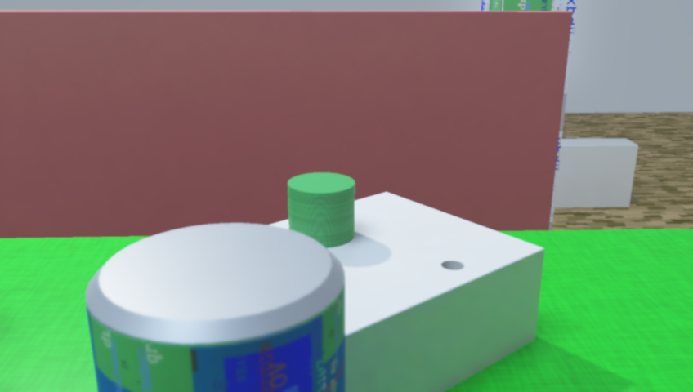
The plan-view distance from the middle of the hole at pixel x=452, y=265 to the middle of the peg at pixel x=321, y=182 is 7.5 cm.
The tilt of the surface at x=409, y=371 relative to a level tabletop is 90 degrees.
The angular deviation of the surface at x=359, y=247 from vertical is 90 degrees.
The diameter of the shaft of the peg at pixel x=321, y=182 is 3.5 cm.
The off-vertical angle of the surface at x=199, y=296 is 90 degrees.
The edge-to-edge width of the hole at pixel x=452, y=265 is 1.2 cm.
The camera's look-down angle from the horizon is 19 degrees.
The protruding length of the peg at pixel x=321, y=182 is 3.0 cm.
